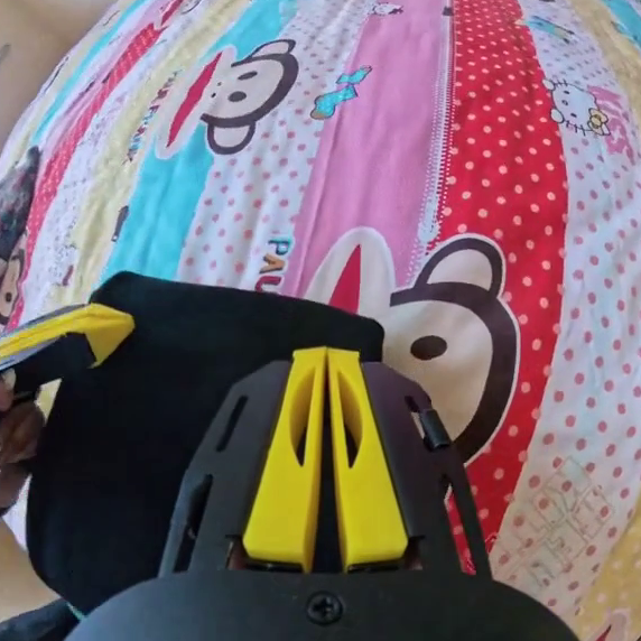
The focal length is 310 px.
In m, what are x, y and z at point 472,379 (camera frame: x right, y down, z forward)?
(0.099, 0.036, 0.188)

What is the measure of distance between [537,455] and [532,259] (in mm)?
136

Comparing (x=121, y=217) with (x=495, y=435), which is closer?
(x=495, y=435)

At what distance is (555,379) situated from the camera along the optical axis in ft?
0.564

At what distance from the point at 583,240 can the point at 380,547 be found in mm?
255

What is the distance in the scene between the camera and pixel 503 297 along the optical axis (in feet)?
0.636

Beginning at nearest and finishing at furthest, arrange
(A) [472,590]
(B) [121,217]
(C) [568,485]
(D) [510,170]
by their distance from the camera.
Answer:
(A) [472,590] < (C) [568,485] < (D) [510,170] < (B) [121,217]

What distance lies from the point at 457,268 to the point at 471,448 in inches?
4.84

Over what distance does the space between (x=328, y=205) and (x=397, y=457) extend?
8.65 inches

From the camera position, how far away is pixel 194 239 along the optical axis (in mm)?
273

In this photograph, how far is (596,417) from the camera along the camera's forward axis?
15.7 cm

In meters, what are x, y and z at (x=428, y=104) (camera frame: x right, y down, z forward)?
(0.098, -0.204, 0.247)

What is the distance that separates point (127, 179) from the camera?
12.51 inches

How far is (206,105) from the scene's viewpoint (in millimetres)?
312

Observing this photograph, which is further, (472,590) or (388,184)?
(388,184)

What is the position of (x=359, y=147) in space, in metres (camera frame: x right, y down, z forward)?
(0.033, -0.152, 0.254)

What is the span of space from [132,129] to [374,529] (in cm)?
50.0

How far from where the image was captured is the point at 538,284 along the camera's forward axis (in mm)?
189

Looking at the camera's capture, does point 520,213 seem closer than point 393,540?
No

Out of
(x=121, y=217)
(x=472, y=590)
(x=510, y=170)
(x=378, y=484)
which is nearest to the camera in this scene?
(x=472, y=590)

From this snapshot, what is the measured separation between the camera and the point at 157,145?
1.042 feet

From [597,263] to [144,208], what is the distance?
416mm

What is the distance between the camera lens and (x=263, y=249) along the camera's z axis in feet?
0.842
